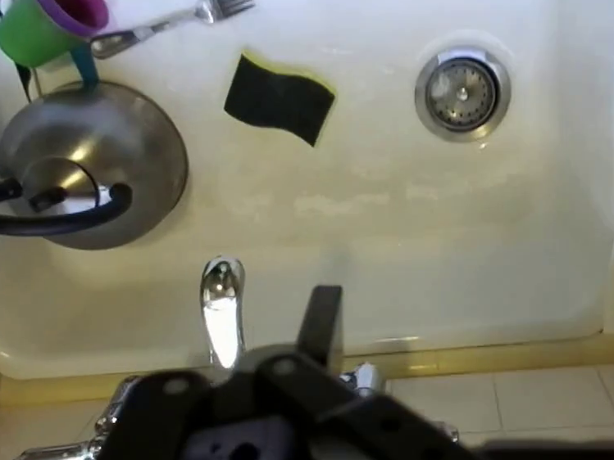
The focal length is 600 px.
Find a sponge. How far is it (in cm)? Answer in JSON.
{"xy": [281, 101], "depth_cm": 70.9}
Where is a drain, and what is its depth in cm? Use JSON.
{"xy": [463, 80], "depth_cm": 69.8}
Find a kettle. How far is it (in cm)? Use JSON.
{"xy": [88, 173], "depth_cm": 62.3}
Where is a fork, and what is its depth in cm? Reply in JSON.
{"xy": [223, 5], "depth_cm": 66.8}
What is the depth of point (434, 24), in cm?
67.2
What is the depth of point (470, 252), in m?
0.76
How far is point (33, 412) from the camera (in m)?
0.68
